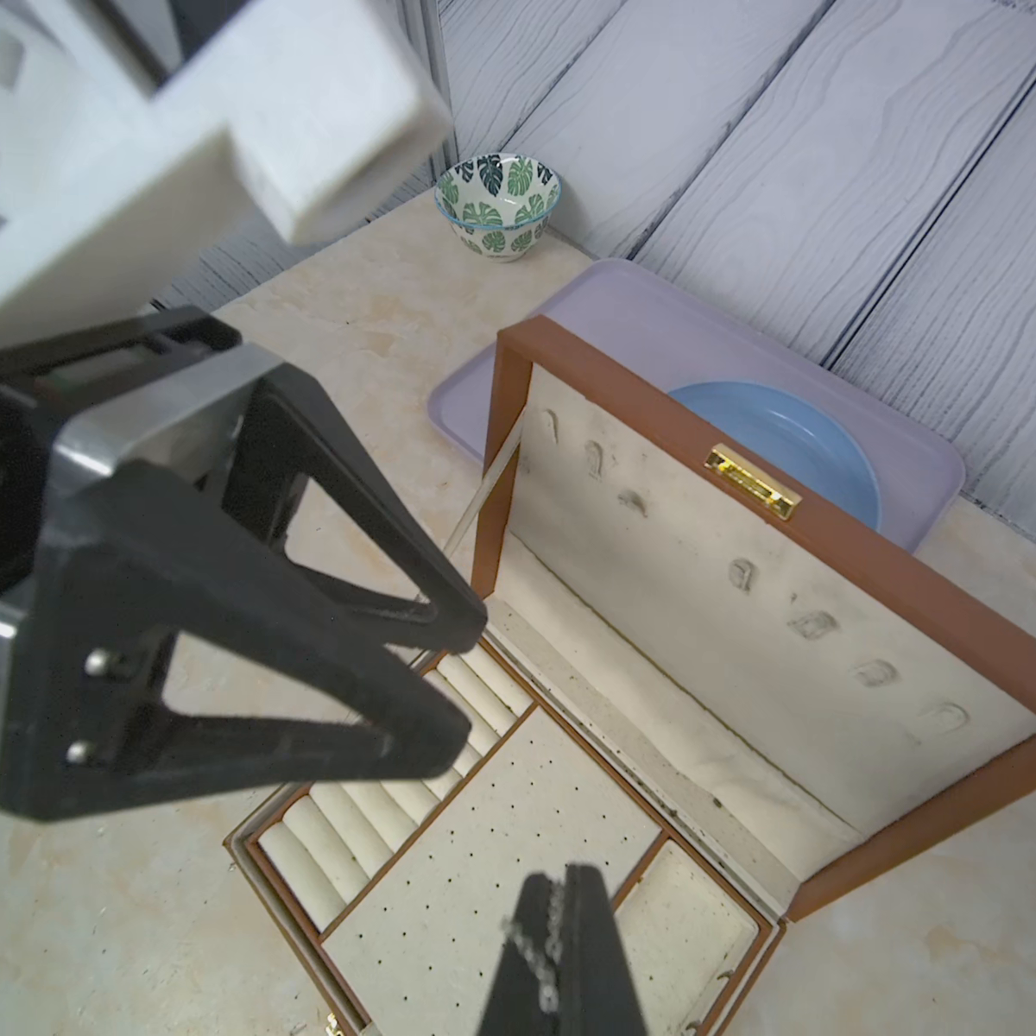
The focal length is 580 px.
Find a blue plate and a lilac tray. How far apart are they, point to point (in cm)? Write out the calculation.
Blue plate: pixel (762, 419), depth ≈ 47.5 cm
Lilac tray: pixel (619, 307), depth ≈ 55.1 cm
Difference across the image ≈ 15.8 cm
Depth difference = 55.1 - 47.5 = 7.6 cm
Distance = √(difference across the image² + depth difference²) = √(15.8² + 7.6²) = 17.5 cm
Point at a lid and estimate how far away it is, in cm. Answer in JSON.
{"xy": [849, 696], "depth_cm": 21.5}
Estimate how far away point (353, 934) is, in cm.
26.8
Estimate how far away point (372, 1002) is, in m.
0.26
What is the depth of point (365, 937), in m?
0.27
